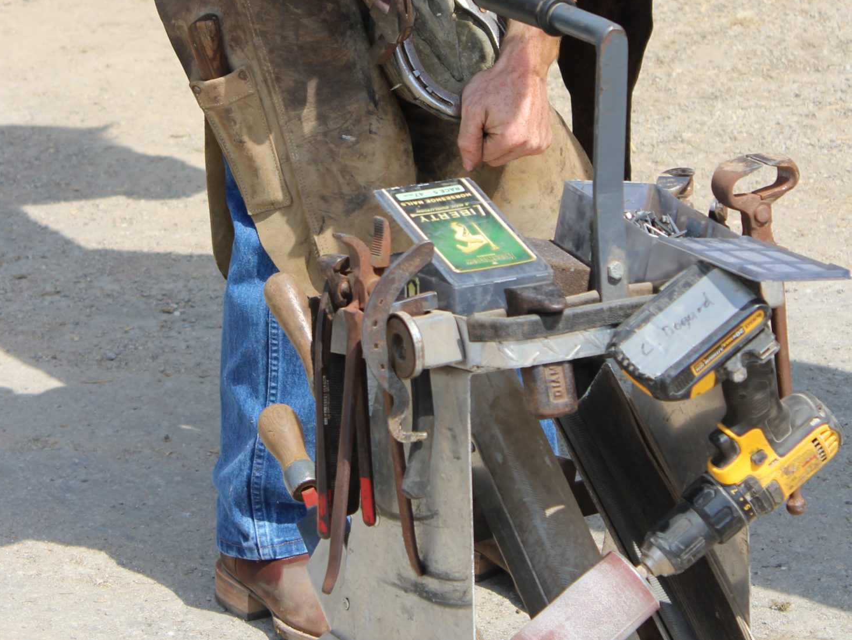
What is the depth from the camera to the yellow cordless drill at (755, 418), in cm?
240.6
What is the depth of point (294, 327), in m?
2.697
